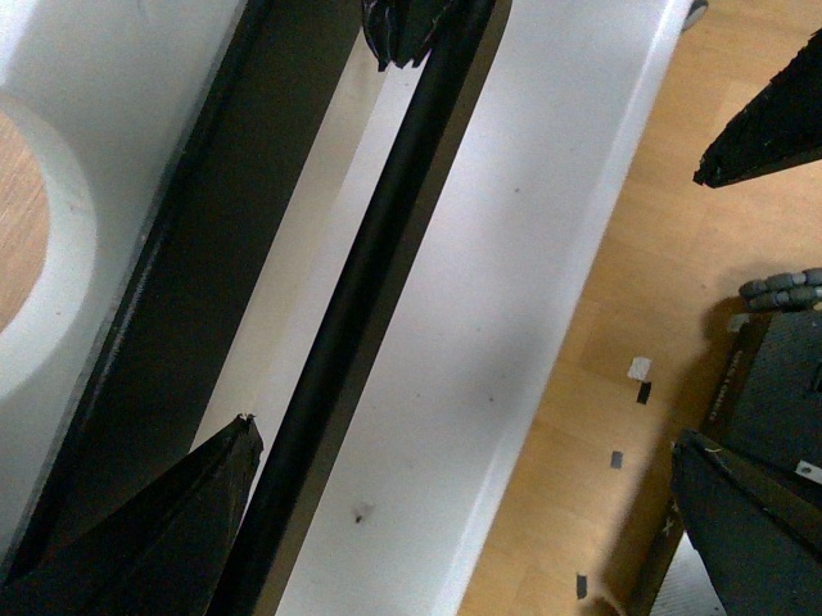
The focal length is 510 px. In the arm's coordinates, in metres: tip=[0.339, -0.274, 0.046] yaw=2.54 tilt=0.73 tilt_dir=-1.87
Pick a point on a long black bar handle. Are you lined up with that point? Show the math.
Long black bar handle: at (344, 321)
Where the gripper would land if lowered straight down: (505, 412)
Error right in the image: about -0.016 m
Error up in the image: about 0.018 m
Image right, in the arm's axes = (cos(yaw), sin(yaw)) = (cos(2.54), sin(2.54)) = (-0.824, 0.566)
Image up, in the arm's axes = (-sin(yaw), cos(yaw)) = (-0.566, -0.824)
Move = error right * image right + error up * image up = -0.016 * (-0.824, 0.566) + 0.018 * (-0.566, -0.824) = (0.003, -0.024) m
New position = tip + move = (0.339, -0.274) + (0.003, -0.024) = (0.342, -0.298) m
Distance to move = sqrt(0.003^2 + (-0.024)^2) = 0.024 m
Lined up (within 0.02 m)? 0.024 >= 0.02, so no
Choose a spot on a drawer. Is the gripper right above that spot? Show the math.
Drawer: at (500, 321)
Where the gripper would land if lowered straight down: (505, 412)
Error right in the image: about -0.002 m
Error up in the image: about 0.044 m
Image right, in the arm's axes = (cos(yaw), sin(yaw)) = (cos(2.54), sin(2.54)) = (-0.824, 0.566)
Image up, in the arm's axes = (-sin(yaw), cos(yaw)) = (-0.566, -0.824)
Move = error right * image right + error up * image up = -0.002 * (-0.824, 0.566) + 0.044 * (-0.566, -0.824) = (-0.023, -0.037) m
New position = tip + move = (0.339, -0.274) + (-0.023, -0.037) = (0.316, -0.311) m
Distance to move = sqrt((-0.023)^2 + (-0.037)^2) = 0.044 m
Lined up (within 0.02 m)? 0.044 >= 0.02, so no
